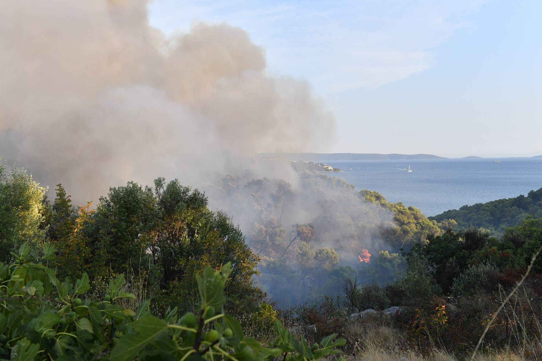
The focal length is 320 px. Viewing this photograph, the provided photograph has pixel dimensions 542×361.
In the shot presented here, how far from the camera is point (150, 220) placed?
465 inches

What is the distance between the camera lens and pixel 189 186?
1435 centimetres

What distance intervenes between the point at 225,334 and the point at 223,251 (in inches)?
483

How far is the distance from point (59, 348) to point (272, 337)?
4.39 m

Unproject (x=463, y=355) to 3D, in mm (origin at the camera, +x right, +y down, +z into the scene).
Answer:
(2506, 2280, 4227)

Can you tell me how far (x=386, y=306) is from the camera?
11.6 metres

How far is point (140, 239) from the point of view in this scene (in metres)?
10.8

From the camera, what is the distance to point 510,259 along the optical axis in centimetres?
1028

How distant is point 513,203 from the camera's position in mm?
35719

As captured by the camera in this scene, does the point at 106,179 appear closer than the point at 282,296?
No

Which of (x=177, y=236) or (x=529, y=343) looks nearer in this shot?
(x=529, y=343)

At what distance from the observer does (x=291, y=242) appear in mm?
47625

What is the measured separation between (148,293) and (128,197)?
4.29 metres

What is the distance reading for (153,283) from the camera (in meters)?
9.02

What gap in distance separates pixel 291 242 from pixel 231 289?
126ft

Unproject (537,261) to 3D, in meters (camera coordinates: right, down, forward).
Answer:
(7.62, 2.32, 9.31)

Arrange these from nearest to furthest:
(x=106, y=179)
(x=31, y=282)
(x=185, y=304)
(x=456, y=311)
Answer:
(x=31, y=282), (x=456, y=311), (x=185, y=304), (x=106, y=179)

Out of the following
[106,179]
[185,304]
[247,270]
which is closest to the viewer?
[185,304]

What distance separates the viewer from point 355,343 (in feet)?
12.1

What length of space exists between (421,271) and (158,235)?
36.7 ft

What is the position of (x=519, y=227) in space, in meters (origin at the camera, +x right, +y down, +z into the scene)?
(10.99, 2.07, 14.35)

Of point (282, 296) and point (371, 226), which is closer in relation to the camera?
point (282, 296)

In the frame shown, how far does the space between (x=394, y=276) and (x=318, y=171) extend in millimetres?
47058
